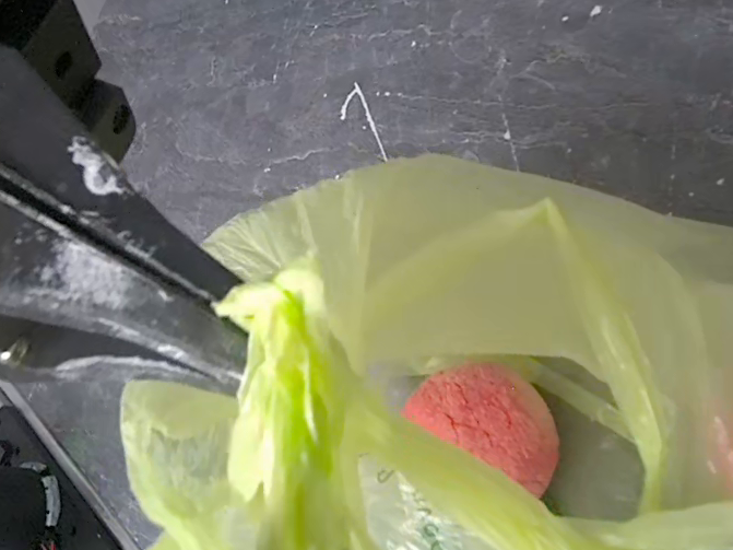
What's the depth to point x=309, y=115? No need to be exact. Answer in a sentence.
The range from the camera to point x=309, y=115 is 50 centimetres.

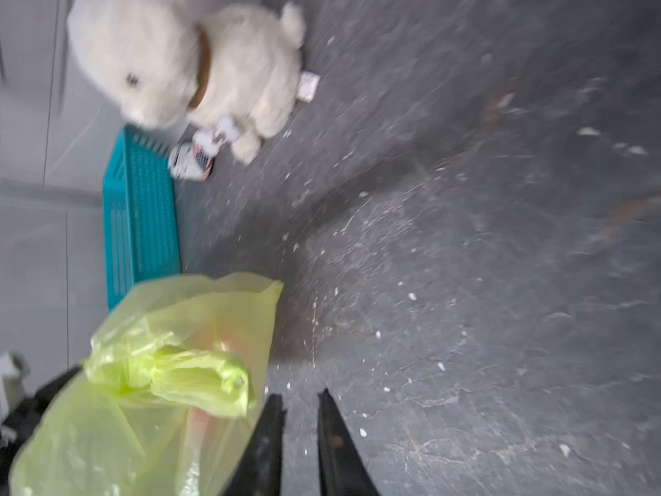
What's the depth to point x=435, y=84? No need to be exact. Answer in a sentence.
The range from the camera to point x=435, y=84 is 25 centimetres.

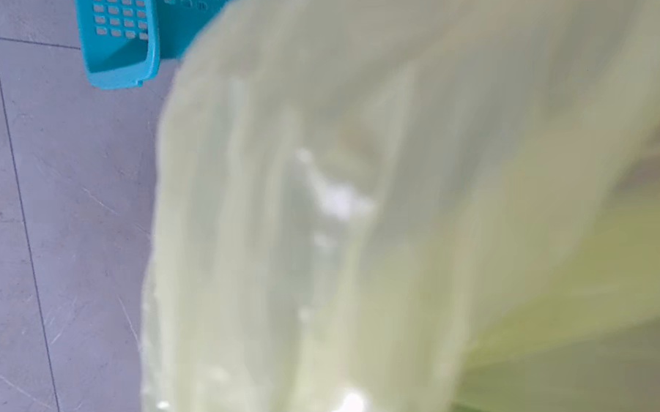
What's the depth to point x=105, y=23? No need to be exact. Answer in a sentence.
The range from the camera to point x=105, y=23 is 64 centimetres.

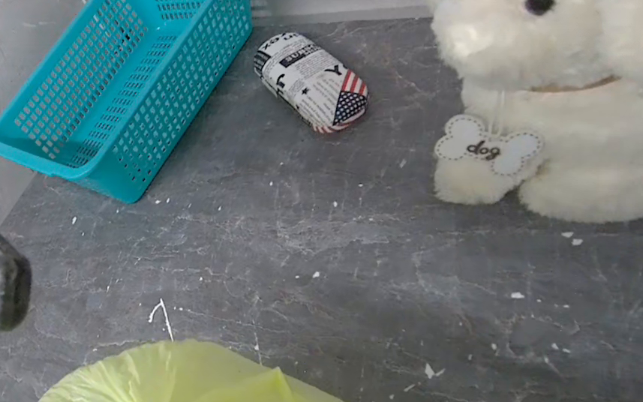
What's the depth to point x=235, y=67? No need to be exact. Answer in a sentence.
The range from the camera to point x=235, y=67 is 66 centimetres.

